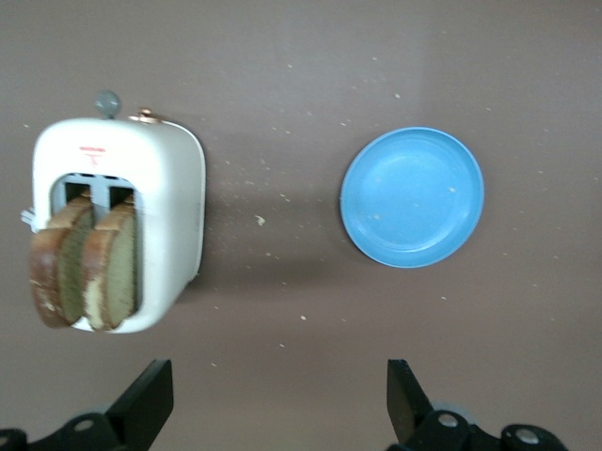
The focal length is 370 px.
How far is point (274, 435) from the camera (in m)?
0.623
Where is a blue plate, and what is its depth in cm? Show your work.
Pixel: (412, 193)
Edges: (340, 197), (483, 197)
Size in the image = 483 - 340 = 143 px
True size ≈ 19.9 cm
Depth = focal length * true size / size in the image = 370 * 19.9 / 143 = 51.5 cm
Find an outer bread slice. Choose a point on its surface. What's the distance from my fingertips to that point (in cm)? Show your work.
Where the fingertips would meet: pixel (281, 367), depth ≈ 16.4 cm
Outer bread slice: pixel (109, 248), depth ≈ 30.1 cm
Ahead = object depth - fingertip depth = 30.1 - 16.4 = 13.7 cm
Right of the fingertips ≈ -15.2 cm
Down from the fingertips ≈ -4.6 cm
Distance = sqrt(ahead^2 + right^2 + down^2) = sqrt(13.7^2 + (-15.2)^2 + (-4.6)^2) = 21.0 cm
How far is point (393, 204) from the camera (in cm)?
52.2
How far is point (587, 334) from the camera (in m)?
0.601
